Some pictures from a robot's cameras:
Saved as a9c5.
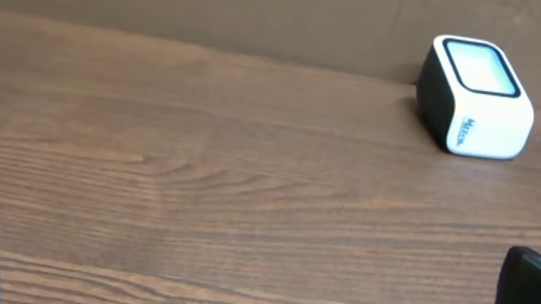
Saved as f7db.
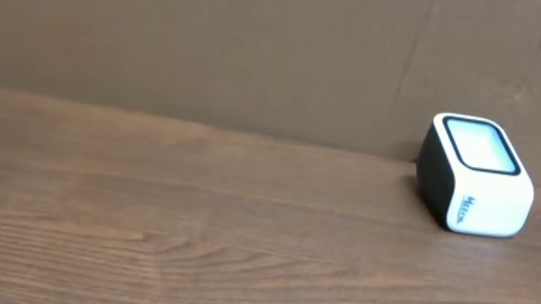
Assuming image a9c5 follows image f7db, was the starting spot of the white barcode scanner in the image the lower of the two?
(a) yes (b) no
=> (a)
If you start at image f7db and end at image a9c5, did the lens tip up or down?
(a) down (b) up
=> (a)
